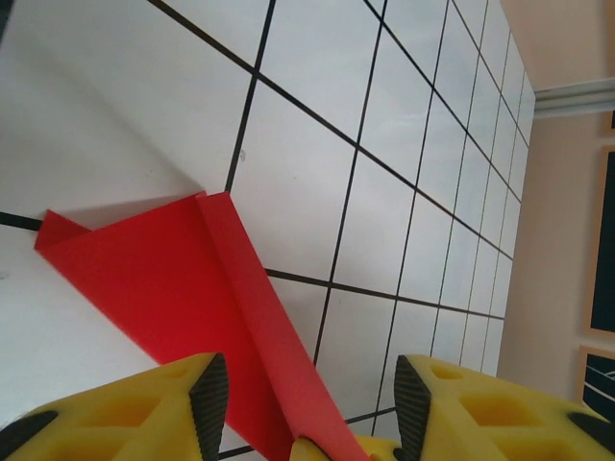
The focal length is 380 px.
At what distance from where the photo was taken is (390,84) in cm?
30.0

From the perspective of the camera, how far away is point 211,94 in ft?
0.590

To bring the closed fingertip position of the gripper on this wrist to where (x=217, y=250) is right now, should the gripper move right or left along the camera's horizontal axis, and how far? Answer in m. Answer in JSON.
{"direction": "left", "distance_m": 0.043}

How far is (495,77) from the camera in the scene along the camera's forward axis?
19.51 inches

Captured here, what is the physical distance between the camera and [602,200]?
651mm

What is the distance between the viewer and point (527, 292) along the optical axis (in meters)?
0.681

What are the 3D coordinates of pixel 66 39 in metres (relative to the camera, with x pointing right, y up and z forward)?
(-0.085, 0.069, 0.134)

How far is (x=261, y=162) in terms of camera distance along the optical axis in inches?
8.12

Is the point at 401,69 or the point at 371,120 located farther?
the point at 401,69

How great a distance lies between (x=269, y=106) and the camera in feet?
0.680

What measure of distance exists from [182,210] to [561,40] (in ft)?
2.182

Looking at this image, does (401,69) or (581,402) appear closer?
(401,69)

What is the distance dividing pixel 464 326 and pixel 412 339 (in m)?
0.150

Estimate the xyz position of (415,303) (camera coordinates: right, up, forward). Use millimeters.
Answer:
(106, -68, 365)

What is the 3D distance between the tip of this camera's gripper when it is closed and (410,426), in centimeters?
2.6

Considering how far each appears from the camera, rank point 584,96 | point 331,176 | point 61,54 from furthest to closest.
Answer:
point 584,96, point 331,176, point 61,54

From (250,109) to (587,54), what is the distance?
661 mm

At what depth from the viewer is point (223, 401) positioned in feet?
0.311

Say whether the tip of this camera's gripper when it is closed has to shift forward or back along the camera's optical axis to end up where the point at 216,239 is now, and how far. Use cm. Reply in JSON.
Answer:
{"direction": "forward", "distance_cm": 8.0}

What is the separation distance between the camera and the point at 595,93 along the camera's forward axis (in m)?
0.668

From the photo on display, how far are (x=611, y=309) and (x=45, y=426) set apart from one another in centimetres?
77.7

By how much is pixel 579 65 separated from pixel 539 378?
0.532 meters

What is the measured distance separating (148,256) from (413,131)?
0.258 meters

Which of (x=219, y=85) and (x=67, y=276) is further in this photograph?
(x=219, y=85)

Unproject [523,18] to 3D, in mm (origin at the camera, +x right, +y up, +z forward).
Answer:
(311, 306, 537)

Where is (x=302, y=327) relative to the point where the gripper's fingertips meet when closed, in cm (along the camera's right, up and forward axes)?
(-0.4, -2.6, 14.9)

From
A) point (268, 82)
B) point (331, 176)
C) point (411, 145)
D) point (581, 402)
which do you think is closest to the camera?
point (268, 82)
